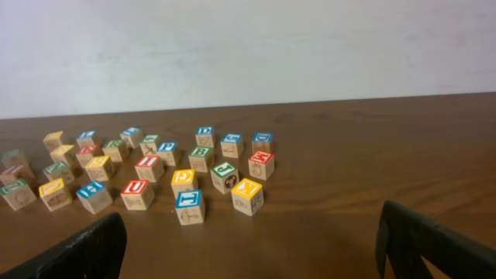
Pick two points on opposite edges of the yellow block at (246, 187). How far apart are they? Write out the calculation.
True span: about 3.0 cm
Endpoints: (236, 184), (257, 192)
Span in the image = sqrt((257 - 236)^2 + (192 - 184)^2) = 22 px
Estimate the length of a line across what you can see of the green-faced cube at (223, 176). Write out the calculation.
True span: about 4.1 cm
Endpoints: (214, 187), (233, 166)
Span in the image = sqrt((233 - 214)^2 + (187 - 166)^2) = 28 px
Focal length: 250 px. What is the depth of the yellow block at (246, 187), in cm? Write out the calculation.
Distance = focal length * true span / span in the image = 250 * 3.0 / 22 = 34.1 cm
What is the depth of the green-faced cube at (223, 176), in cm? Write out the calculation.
Distance = focal length * true span / span in the image = 250 * 4.1 / 28 = 36.6 cm
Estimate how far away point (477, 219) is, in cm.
28.3
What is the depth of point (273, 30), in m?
0.537
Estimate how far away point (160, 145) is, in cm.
43.8
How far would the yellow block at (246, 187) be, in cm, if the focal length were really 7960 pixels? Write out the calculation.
Distance = focal length * true span / span in the image = 7960 * 3.0 / 22 = 1085.5 cm
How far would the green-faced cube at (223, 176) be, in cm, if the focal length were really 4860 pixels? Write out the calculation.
Distance = focal length * true span / span in the image = 4860 * 4.1 / 28 = 711.6 cm
